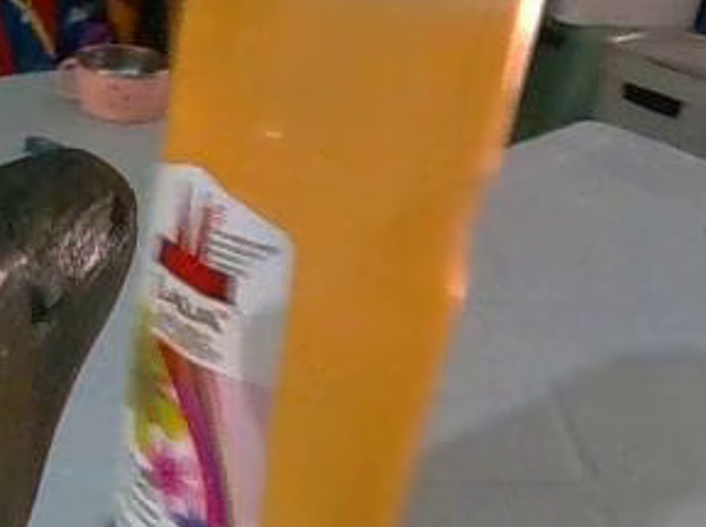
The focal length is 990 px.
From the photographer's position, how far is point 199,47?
0.496ft

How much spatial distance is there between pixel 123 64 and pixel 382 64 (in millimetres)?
1144

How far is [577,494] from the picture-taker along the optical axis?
1.003 ft

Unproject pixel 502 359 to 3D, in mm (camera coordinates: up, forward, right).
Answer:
(-35, 368, 54)

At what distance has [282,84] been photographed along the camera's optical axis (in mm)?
144

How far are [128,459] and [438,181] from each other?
0.075 m

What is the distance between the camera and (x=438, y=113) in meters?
0.146

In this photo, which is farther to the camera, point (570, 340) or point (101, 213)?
point (570, 340)

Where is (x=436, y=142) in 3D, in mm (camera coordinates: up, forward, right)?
(18, 148, 12)

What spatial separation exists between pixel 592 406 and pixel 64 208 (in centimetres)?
29.0

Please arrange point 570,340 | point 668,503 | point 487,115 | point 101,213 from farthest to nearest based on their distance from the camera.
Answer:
point 570,340 > point 668,503 > point 487,115 > point 101,213

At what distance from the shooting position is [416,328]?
16.5 centimetres

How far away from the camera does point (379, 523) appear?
0.185m

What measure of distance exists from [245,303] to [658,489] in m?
0.202

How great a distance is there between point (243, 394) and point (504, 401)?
195mm

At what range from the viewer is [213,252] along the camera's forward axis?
15.7cm

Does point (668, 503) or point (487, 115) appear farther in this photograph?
point (668, 503)

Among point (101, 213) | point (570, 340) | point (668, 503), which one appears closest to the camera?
point (101, 213)

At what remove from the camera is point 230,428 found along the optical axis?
0.541 ft

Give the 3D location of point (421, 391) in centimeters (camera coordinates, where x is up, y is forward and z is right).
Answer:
(-2.2, 17.5, 1.2)

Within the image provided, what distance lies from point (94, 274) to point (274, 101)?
5.9 cm

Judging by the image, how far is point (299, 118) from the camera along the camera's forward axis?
14.5cm

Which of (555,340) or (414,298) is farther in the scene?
(555,340)
